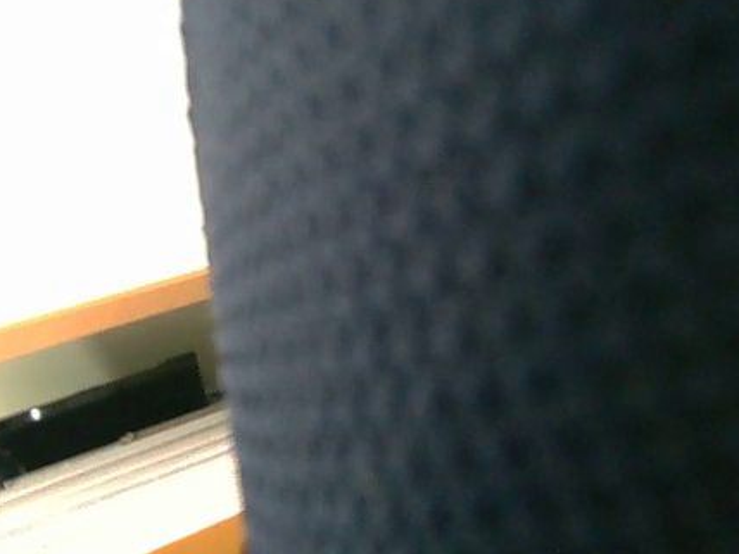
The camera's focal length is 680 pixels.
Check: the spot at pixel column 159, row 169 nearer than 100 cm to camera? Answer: yes
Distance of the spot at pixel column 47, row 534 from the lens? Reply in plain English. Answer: Around 77.3 cm.
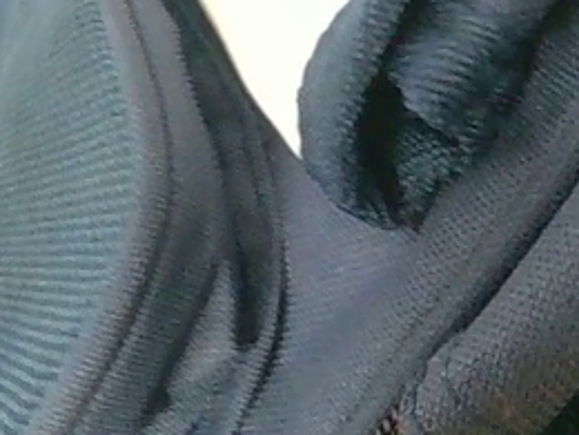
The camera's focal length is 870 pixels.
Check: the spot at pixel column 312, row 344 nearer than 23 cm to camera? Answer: yes
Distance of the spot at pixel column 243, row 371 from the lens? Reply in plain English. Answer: Around 11.6 cm.
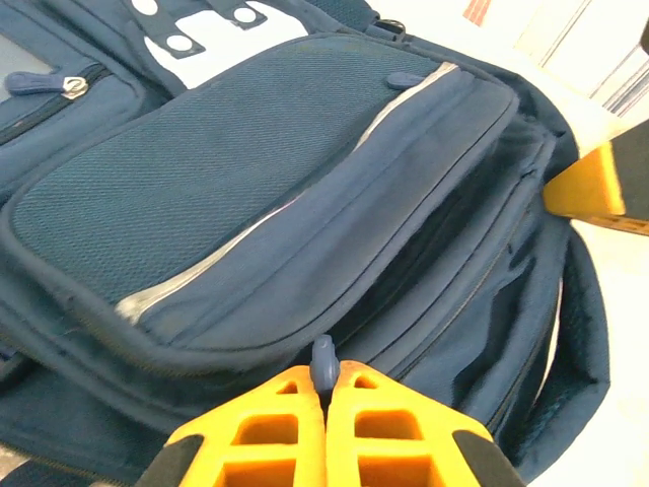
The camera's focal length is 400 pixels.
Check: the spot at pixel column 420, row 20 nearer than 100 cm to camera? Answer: yes
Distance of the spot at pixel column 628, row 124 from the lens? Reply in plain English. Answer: Around 46.1 cm.
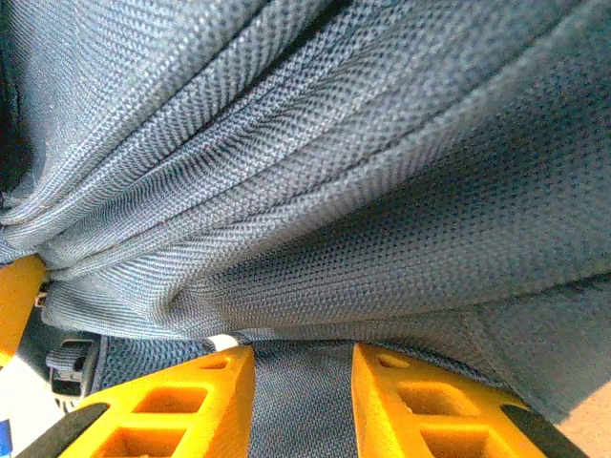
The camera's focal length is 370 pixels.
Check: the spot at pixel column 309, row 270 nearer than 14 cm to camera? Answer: yes
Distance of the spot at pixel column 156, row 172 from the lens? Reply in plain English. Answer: Around 7.4 cm.
